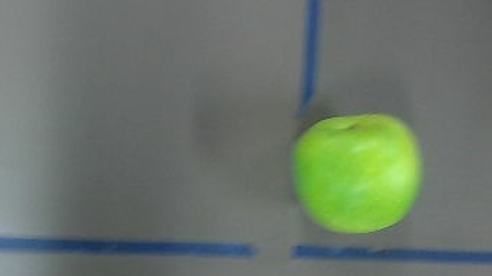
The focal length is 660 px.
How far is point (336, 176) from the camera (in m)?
0.414
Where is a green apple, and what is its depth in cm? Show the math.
Pixel: (355, 163)
Endpoints: (293, 173), (421, 173)
Size in the image = 421 − 293 = 128 px
Real size ≈ 8.0 cm
Distance = focal length × real size ÷ size in the image = 660 × 8.0 ÷ 128 = 41.2 cm
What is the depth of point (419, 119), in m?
0.489
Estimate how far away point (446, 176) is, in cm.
49.5
